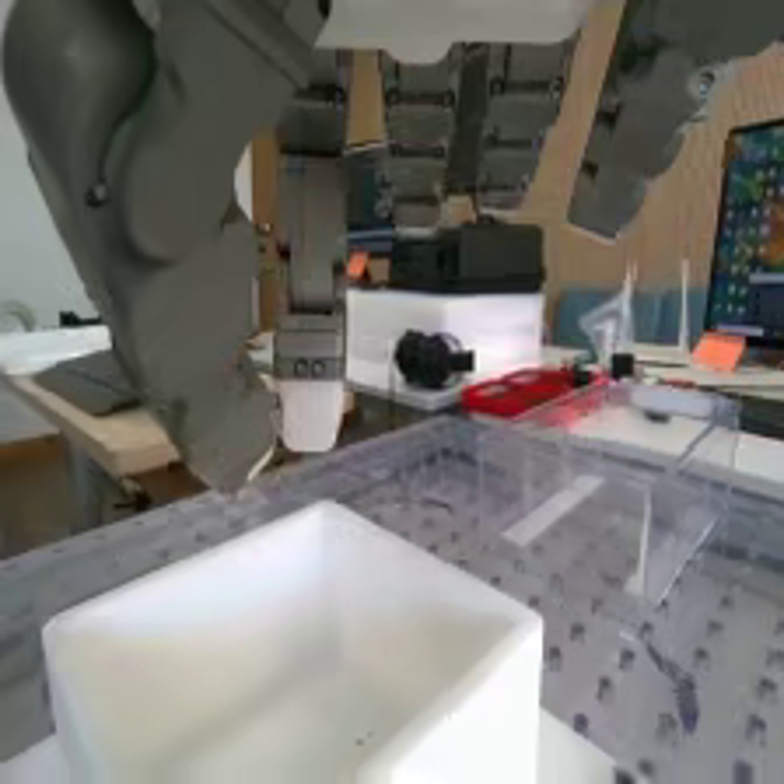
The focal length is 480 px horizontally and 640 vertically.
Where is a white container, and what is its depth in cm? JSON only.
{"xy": [316, 642], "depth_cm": 20.0}
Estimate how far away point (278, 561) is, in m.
0.19
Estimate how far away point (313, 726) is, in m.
0.17
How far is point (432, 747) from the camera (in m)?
0.10
